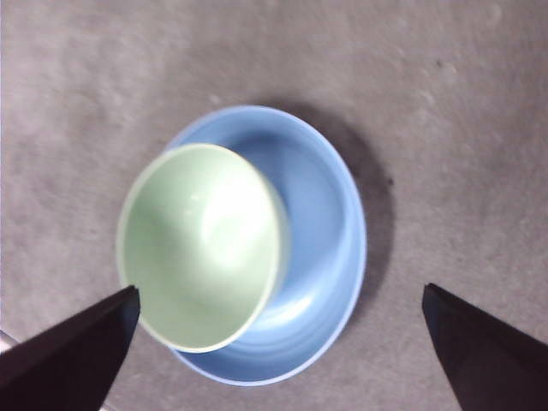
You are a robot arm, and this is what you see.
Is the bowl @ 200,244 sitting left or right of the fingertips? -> Left.
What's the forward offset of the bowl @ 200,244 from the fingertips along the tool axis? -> 183 millimeters.
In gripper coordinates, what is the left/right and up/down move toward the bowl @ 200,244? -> 67 millimeters to the left, then 75 millimeters down.
